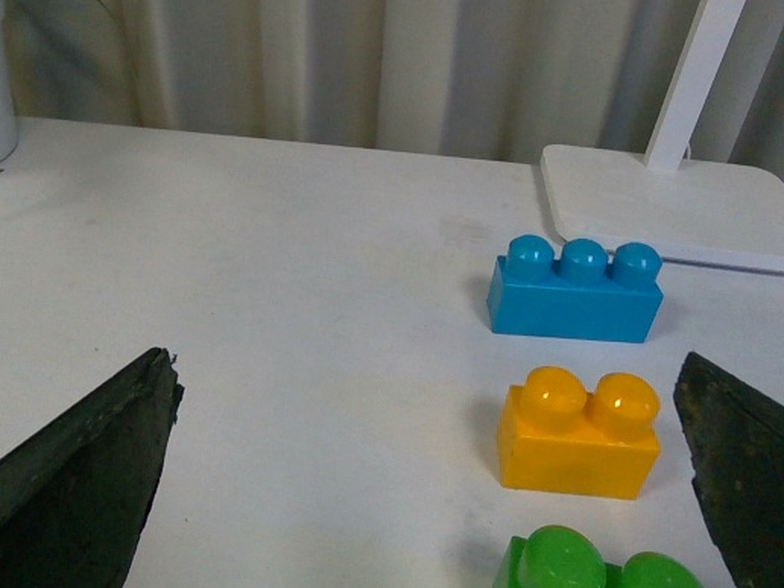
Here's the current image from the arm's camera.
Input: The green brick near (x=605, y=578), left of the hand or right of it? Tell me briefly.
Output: It's right for the green brick near (x=605, y=578).
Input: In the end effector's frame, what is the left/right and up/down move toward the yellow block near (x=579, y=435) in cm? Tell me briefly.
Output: 8.6 centimeters right and 13.4 centimeters down, roughly.
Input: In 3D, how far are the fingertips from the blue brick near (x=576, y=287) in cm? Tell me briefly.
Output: 28.4 centimeters away.
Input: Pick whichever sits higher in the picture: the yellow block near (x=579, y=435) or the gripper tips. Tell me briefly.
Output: The gripper tips are higher in the picture.
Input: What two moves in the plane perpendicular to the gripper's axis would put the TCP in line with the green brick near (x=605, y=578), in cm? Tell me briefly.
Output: Shift 7.2 centimeters right and 12.7 centimeters down.
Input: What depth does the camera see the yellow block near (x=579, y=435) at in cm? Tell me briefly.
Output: 26.7 centimeters from the camera.
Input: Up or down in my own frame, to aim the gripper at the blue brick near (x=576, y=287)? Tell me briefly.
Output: It's down.
